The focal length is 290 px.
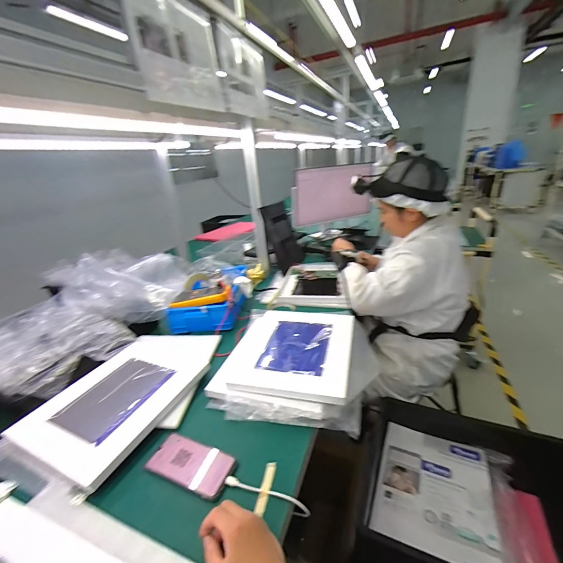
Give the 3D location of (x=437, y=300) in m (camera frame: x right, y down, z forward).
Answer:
(0.453, 0.056, 0.838)

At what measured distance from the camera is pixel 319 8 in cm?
127.6

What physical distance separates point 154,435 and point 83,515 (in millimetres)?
138

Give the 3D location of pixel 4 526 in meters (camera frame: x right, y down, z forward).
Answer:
(-0.389, 0.344, 0.405)

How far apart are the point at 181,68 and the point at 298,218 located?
949 mm

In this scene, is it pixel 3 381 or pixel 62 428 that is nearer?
pixel 62 428

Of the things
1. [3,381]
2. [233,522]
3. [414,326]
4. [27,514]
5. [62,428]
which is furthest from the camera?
[414,326]

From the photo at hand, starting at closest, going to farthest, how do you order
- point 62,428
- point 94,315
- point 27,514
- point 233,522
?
point 233,522
point 27,514
point 62,428
point 94,315

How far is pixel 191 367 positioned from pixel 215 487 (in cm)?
27.5

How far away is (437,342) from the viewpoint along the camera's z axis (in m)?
0.93

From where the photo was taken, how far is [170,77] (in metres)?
0.64

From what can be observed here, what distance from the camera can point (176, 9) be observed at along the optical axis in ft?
2.10

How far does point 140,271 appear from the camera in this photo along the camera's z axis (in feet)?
3.57

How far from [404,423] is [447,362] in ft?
0.80

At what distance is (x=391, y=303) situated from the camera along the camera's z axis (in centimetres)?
85.9

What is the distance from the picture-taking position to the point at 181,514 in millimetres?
440

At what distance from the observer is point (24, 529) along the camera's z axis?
40.1 centimetres

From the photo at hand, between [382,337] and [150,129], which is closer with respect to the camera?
[150,129]

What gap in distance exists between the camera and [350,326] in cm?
74.4

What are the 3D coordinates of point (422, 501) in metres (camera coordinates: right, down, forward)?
(0.365, 0.569, 0.746)

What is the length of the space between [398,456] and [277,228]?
0.89 meters

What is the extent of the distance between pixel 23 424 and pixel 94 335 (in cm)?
23.2

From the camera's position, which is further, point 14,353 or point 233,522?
point 14,353
